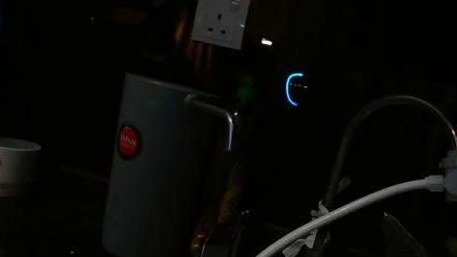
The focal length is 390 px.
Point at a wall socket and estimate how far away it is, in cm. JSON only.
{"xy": [220, 14], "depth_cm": 59.8}
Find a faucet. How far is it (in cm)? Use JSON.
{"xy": [396, 100], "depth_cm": 49.6}
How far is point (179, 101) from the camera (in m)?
0.472
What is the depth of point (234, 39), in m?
0.602
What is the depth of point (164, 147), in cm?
48.0
